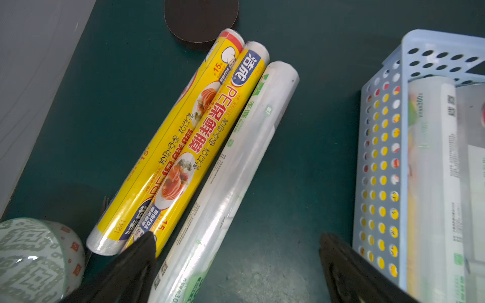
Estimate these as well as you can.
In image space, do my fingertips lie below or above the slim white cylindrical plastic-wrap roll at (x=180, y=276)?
above

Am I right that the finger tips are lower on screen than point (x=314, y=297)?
no

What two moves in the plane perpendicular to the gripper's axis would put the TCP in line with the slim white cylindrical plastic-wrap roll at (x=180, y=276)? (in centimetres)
left by 6.0 centimetres, down by 10.0 centimetres

